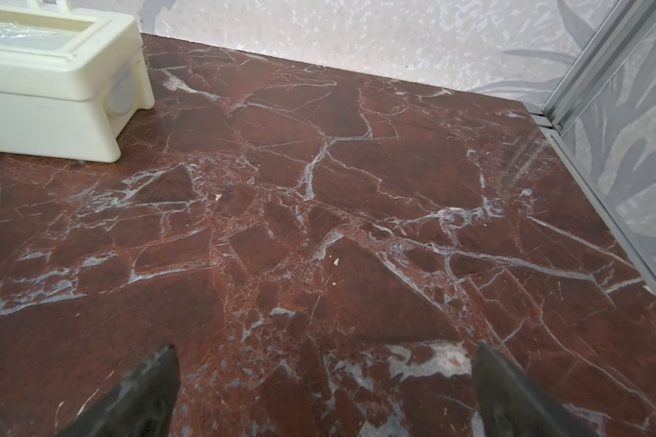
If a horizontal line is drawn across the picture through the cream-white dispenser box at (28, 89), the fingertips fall below it.
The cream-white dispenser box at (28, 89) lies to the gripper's left.
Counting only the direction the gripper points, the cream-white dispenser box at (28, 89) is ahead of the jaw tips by 0.129 metres.
